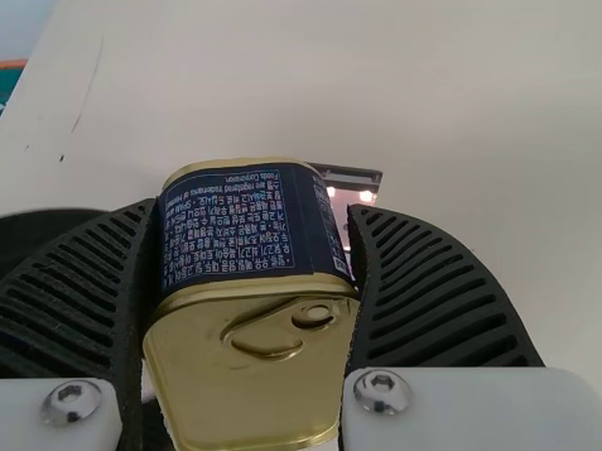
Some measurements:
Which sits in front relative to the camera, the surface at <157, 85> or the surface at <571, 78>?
Comparing the surface at <157, 85> and the surface at <571, 78>, the smaller distance from the camera belongs to the surface at <571, 78>.

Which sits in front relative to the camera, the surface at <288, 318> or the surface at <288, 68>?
Comparing the surface at <288, 318> and the surface at <288, 68>, the smaller distance from the camera belongs to the surface at <288, 318>.

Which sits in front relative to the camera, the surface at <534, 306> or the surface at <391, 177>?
Comparing the surface at <534, 306> and the surface at <391, 177>, the smaller distance from the camera belongs to the surface at <534, 306>.

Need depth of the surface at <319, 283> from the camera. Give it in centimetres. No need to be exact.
The depth of the surface at <319, 283> is 10 cm.

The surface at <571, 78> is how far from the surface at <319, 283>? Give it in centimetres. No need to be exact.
The Euclidean distance from the surface at <319, 283> to the surface at <571, 78> measures 22 cm.

